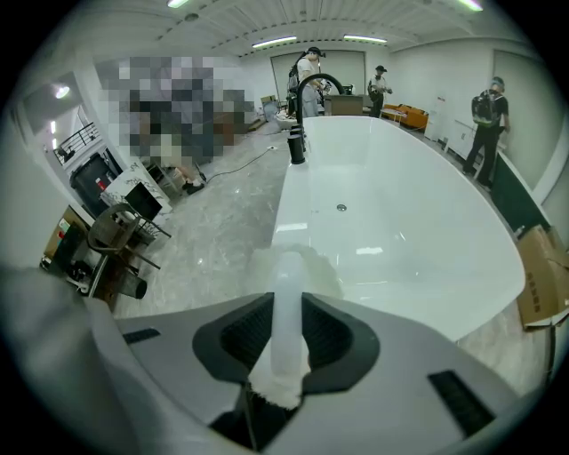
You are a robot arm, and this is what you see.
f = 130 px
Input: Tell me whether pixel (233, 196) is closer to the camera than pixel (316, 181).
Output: No.
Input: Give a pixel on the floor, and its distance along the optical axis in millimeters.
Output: (213, 223), 1151 mm
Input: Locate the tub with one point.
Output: (399, 223)
